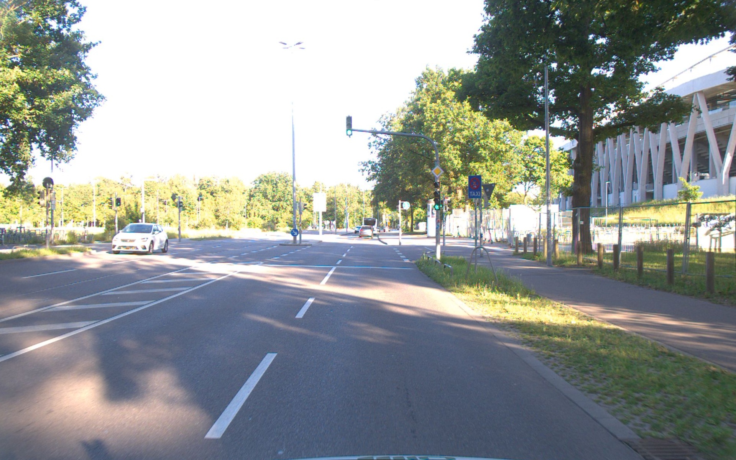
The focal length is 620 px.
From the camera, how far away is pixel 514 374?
6.65m

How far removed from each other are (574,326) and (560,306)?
2593 millimetres

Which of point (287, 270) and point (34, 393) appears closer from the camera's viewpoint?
point (34, 393)

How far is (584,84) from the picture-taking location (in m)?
24.8

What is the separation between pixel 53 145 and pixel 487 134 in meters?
50.0

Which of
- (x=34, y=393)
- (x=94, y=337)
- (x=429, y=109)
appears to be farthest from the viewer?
(x=429, y=109)

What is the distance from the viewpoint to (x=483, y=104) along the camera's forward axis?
104 ft

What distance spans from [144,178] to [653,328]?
58238 millimetres

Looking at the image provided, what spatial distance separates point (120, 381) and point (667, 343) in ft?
21.1

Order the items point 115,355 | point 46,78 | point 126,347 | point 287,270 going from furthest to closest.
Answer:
point 46,78, point 287,270, point 126,347, point 115,355

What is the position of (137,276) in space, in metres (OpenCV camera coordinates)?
(-6.70, 1.35, 17.52)

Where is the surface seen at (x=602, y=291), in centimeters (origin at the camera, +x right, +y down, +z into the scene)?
(520, 142, 1412)

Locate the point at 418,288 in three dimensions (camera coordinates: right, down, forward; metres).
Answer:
(1.12, 1.50, 15.65)

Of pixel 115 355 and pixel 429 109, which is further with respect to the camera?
pixel 429 109

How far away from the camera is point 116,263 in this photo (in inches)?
879

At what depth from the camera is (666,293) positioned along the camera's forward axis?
531 inches

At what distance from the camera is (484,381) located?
20.7ft

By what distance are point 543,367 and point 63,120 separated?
24.3m

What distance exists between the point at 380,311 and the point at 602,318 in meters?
3.82

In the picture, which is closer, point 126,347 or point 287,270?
point 126,347

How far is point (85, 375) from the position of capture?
247 inches

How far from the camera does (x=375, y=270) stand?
21.5m

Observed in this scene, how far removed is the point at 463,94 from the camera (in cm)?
2866
